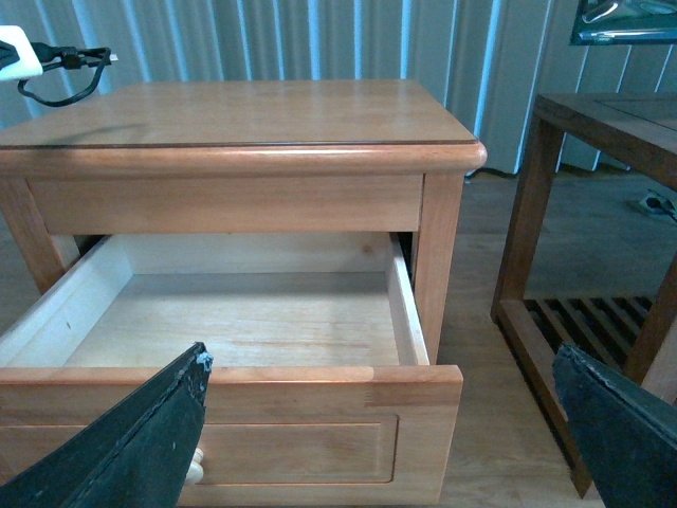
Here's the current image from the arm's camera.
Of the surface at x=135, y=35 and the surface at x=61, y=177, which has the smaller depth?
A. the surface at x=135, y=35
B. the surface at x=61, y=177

B

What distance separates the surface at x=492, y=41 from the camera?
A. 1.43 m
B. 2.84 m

A

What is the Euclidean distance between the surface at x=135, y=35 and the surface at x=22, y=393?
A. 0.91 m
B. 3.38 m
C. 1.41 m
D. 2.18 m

C

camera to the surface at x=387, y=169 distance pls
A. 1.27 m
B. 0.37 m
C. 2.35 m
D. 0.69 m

B

